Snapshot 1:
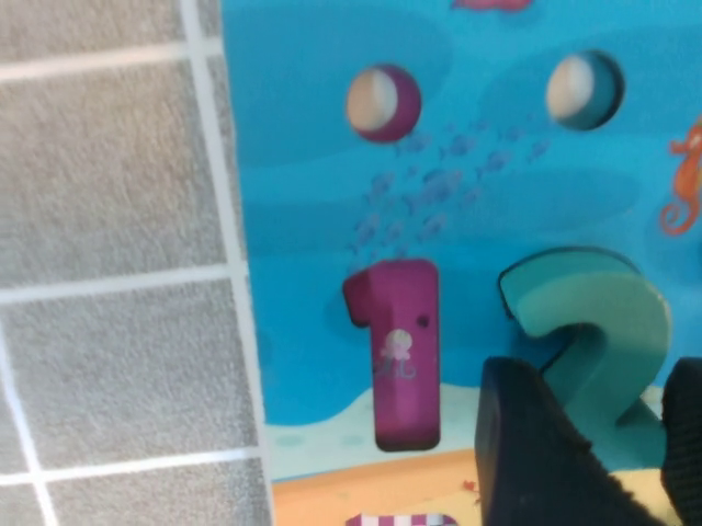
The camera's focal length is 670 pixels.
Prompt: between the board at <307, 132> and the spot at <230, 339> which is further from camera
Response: The spot at <230, 339>

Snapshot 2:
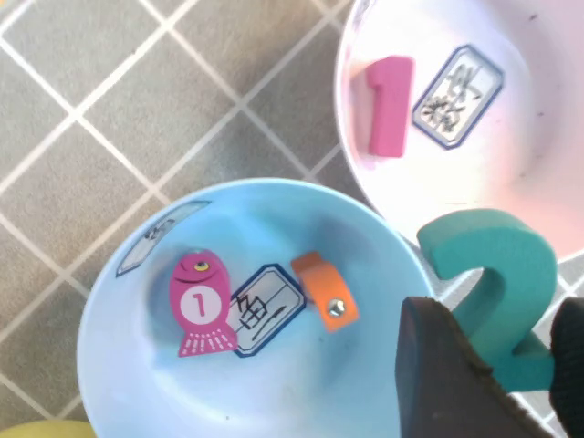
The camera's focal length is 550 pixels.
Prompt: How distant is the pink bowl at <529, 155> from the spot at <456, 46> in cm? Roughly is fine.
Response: 5 cm

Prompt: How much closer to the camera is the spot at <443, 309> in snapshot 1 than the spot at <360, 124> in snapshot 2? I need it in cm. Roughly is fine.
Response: 10 cm

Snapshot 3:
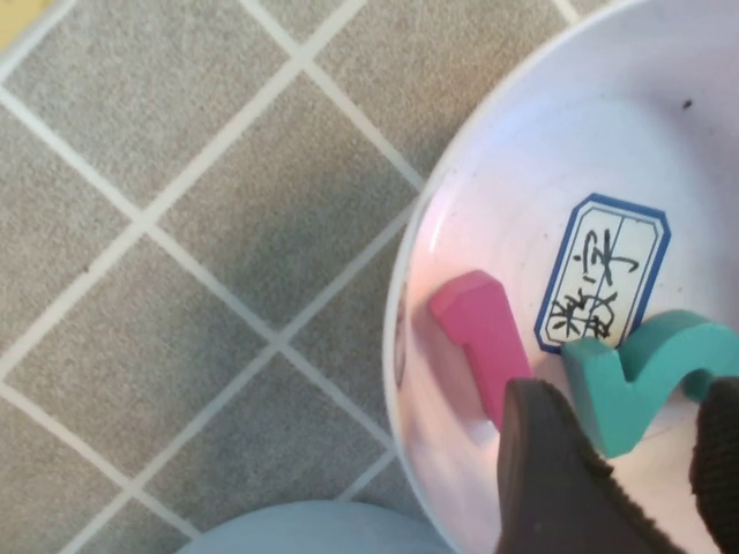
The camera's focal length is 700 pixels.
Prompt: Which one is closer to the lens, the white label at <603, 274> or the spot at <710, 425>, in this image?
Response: The spot at <710, 425>

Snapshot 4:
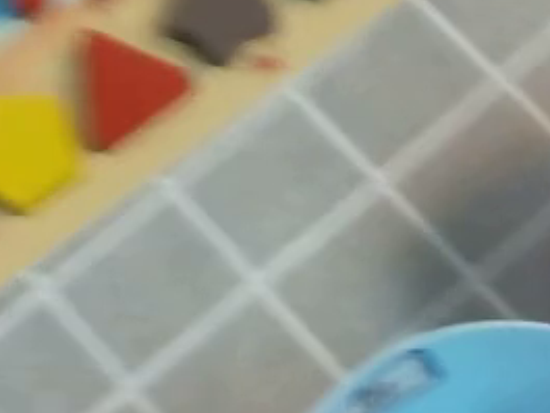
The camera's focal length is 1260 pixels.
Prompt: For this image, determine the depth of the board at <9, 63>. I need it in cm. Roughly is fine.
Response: 40 cm

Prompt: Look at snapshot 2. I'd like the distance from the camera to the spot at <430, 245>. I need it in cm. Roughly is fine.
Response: 11 cm

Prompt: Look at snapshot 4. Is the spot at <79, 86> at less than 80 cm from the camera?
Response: Yes

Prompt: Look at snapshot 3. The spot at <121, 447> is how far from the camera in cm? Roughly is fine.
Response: 16 cm

